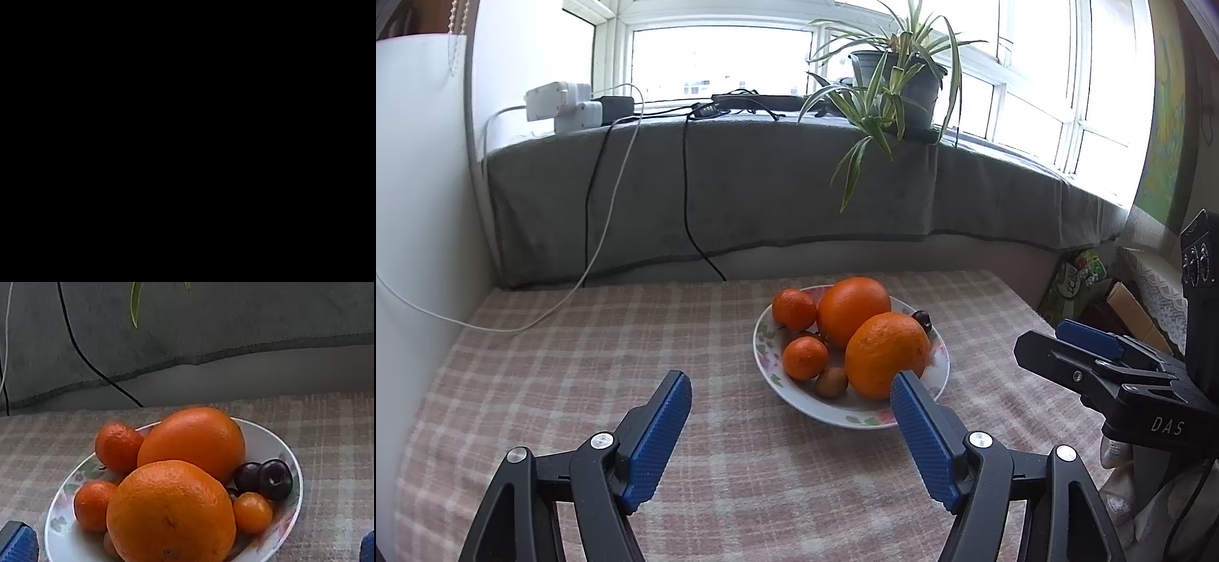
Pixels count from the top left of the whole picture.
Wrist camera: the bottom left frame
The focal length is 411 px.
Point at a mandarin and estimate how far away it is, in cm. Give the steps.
Position in the image: (117, 447)
Endpoints: (110, 471), (124, 424)
Span in pixels = √((124 - 110)² + (471 - 424)²) = 49 px
Physical span ≈ 3.7 cm
Depth = focal length · physical span / span in pixels = 411 · 3.7 / 49 = 31.0 cm
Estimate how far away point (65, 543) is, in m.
0.260
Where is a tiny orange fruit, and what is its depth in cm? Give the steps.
Position in the image: (254, 514)
Endpoints: (253, 493), (253, 535)
Span in pixels = 535 - 493 = 42 px
Physical span ≈ 2.6 cm
Depth = focal length · physical span / span in pixels = 411 · 2.6 / 42 = 25.4 cm
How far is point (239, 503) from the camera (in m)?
0.240
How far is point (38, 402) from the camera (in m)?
0.527
